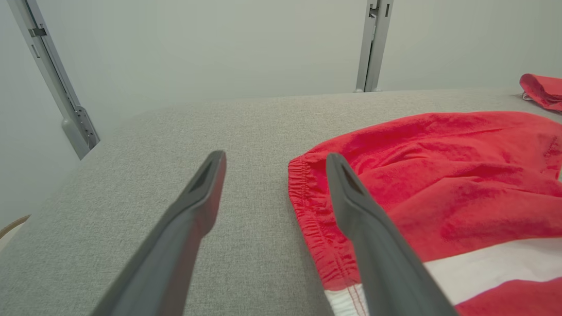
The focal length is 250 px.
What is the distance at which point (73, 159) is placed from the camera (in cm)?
74.0

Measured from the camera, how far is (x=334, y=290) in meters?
0.153

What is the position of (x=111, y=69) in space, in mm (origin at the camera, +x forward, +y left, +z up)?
(762, 544, 286)

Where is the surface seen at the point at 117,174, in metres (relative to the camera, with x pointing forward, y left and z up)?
(0.314, 0.212, -0.021)

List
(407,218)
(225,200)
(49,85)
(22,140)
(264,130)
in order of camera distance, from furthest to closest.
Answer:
(49,85), (22,140), (264,130), (225,200), (407,218)

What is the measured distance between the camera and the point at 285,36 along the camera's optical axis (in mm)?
758

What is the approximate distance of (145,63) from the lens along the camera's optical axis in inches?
30.03

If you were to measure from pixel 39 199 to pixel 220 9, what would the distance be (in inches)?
27.99

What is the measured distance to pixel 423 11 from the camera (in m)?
0.748

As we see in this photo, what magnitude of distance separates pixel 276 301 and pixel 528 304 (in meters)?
0.167

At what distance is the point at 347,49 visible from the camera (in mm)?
798

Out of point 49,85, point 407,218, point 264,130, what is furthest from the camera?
point 49,85

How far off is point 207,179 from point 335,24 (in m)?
0.806

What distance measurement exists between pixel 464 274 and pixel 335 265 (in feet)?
0.365

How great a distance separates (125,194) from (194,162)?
86 millimetres

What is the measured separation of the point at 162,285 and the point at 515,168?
0.952 ft

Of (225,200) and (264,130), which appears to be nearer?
(225,200)

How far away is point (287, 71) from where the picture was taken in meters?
0.821

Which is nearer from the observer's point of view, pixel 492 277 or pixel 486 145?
pixel 492 277

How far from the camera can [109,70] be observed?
763mm

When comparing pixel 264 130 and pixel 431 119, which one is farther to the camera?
pixel 264 130

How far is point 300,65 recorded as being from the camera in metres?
0.815

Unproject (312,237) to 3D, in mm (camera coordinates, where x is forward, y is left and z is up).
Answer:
(204, -25, -63)
